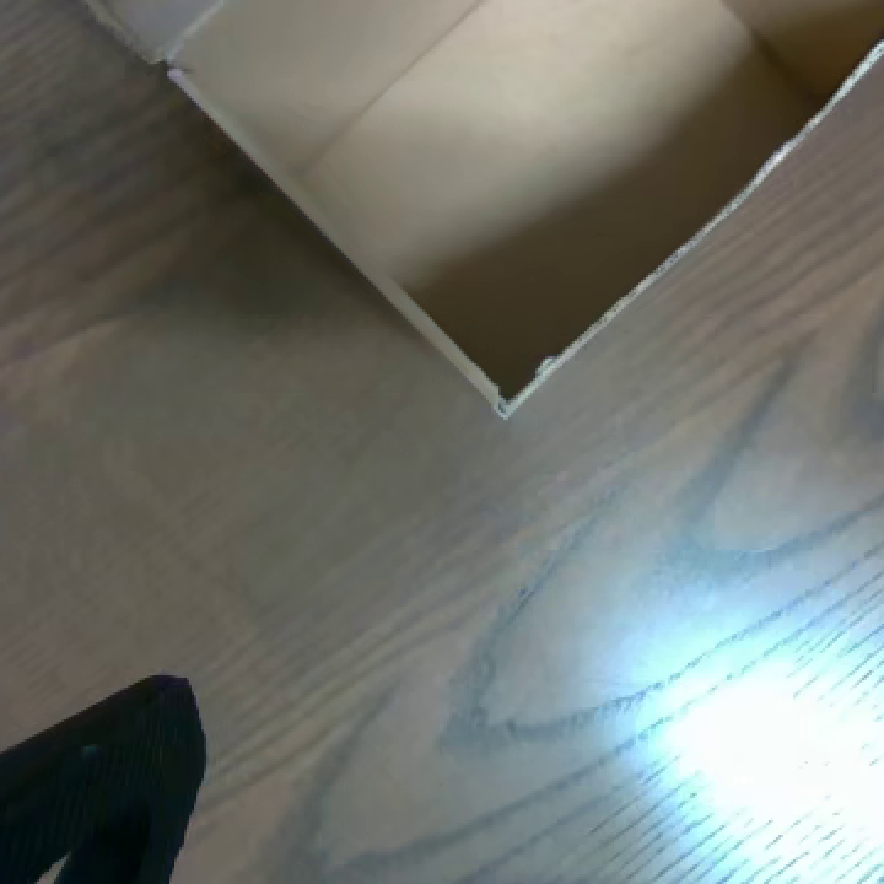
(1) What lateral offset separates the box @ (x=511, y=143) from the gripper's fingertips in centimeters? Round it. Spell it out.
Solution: two centimetres to the left
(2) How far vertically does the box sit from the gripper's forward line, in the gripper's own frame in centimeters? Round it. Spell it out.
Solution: four centimetres up
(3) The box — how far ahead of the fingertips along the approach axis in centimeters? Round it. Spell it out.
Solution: twenty-eight centimetres
